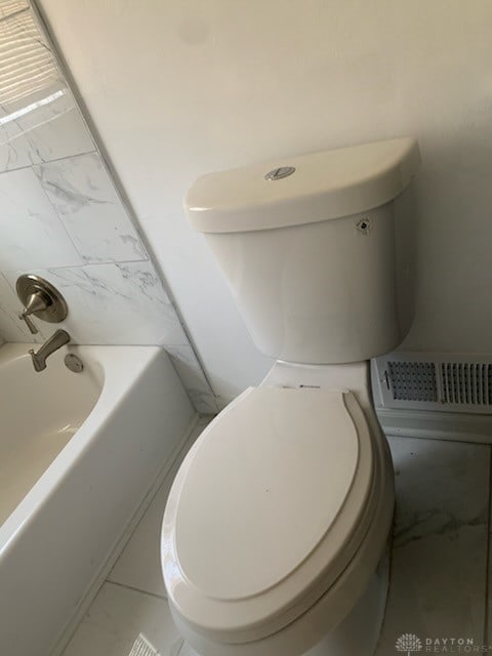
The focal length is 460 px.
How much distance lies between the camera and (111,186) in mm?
1083

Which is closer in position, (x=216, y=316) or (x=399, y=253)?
(x=399, y=253)

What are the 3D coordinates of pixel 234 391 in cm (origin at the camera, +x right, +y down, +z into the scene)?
(-4, 19, 143)

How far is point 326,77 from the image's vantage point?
0.82m

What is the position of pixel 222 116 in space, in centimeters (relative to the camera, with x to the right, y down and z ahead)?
(-5, -42, 92)

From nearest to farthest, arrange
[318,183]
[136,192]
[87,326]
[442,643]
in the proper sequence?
[318,183] → [442,643] → [136,192] → [87,326]

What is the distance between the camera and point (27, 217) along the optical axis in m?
1.22

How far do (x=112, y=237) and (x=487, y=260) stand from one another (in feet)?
2.83

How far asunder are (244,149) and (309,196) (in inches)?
10.7

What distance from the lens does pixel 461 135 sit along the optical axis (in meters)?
0.81

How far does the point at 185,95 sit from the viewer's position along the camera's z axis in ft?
3.01

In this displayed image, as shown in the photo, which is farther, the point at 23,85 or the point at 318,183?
the point at 23,85

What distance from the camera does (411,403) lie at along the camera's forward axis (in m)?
1.18

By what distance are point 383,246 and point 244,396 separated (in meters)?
0.40

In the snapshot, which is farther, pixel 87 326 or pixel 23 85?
pixel 87 326

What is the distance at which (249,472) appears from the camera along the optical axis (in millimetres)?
781

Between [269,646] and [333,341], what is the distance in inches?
20.8

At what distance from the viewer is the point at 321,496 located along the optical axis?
0.71 metres

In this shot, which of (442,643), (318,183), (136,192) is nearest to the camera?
(318,183)

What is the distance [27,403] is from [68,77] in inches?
40.1

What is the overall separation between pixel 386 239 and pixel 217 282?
1.62 feet

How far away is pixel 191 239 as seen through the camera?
3.69ft

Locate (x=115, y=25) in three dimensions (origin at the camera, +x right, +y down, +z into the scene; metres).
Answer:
(-0.25, -0.57, 0.88)
